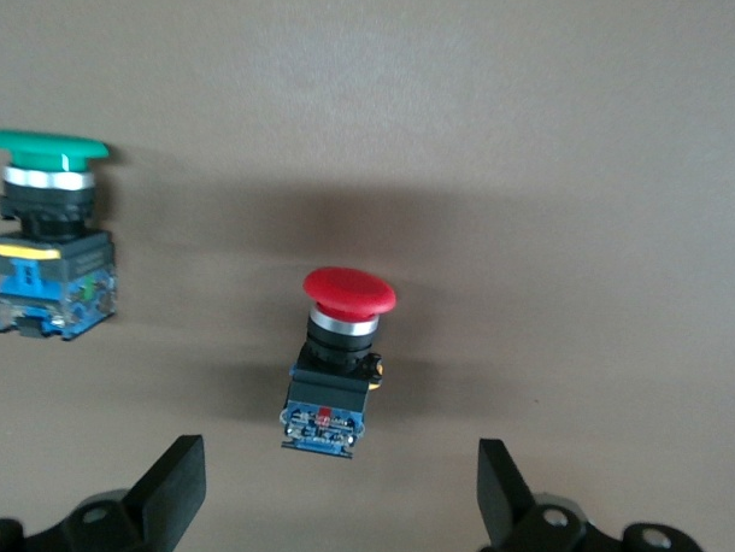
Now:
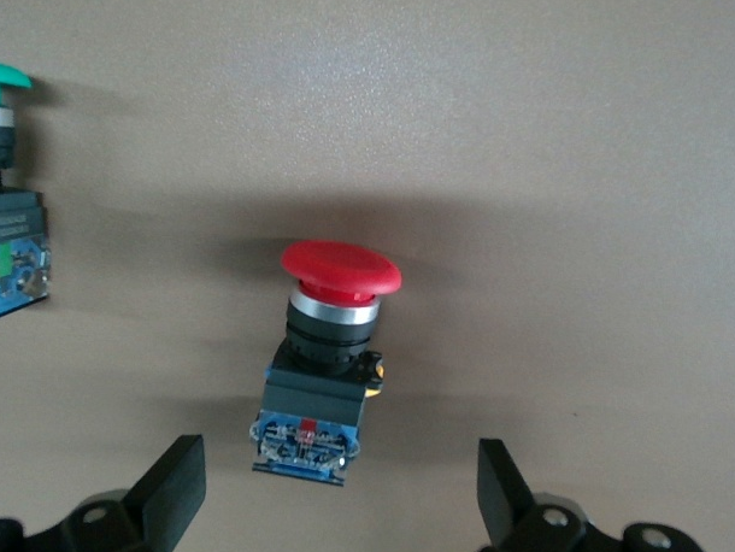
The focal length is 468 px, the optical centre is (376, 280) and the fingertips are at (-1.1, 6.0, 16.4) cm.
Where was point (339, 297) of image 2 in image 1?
[348, 315]
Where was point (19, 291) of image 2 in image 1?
[97, 309]
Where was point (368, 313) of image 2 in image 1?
[370, 326]
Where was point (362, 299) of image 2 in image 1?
[365, 316]
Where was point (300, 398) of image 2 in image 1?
[318, 391]
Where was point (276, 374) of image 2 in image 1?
[300, 373]
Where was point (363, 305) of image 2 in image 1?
[366, 320]
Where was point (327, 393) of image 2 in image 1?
[339, 387]
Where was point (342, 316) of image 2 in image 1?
[351, 329]
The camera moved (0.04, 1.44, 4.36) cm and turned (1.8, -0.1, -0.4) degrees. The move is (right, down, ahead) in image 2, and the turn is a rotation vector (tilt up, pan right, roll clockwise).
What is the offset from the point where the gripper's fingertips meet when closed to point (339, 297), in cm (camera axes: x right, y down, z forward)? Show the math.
Match in image 1: (348, 315)
Lens distortion: small
Without the rotation = (348, 315) rotated by (-1.8, 0.1, 0.4) degrees = (348, 330)
Shift in y = 330 - 297 = 33 px
Pixels from centre = 330 - 280 = 50 px
Depth = (focal length * move down - pixels from centre * move ahead) / shift = (468 * 1.44 - 50 * 4.36) / 33 = (673.92 - 218) / 33 = 455.92 / 33 = 13.8 cm
Right of the camera = (x - centre x) * depth / focal length = (339 - 376) * 13.8 / 468 = -1.1 cm
Down from the camera = (y - centre y) * depth / focal length = (297 - 280) * 13.8 / 468 = 0.5 cm
From the fingertips = (right, down, depth) - fingertips = (-1.1, 0.5, 13.8) - (-1.1, 6.0, 16.4) = (0.0, -5.5, -2.6) cm
Is that point where the fingertips would close? no
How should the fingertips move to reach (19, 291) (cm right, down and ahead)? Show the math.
Match in image 1: (97, 309)
Lens distortion: small
Without the rotation = (97, 309) rotated by (-1.8, 0.1, 0.4) degrees = (97, 322)
Shift in x = 97 - 19 = 78 px
Pixels from centre = 97 - 376 = -279 px
Depth = (focal length * move right - pixels from centre * move ahead) / shift = (468 * 0.04 - (-279) * 4.36) / 78 = (18.72 - (-1216.44)) / 78 = 1235.16 / 78 = 15.8 cm
Right of the camera: about -12.2 cm
Down from the camera: about 0.4 cm
From the fingertips = (right, down, depth) - fingertips = (-12.2, 0.4, 15.8) - (-1.1, 6.0, 16.4) = (-11.1, -5.6, -0.6) cm
Is that point where the fingertips would close? no
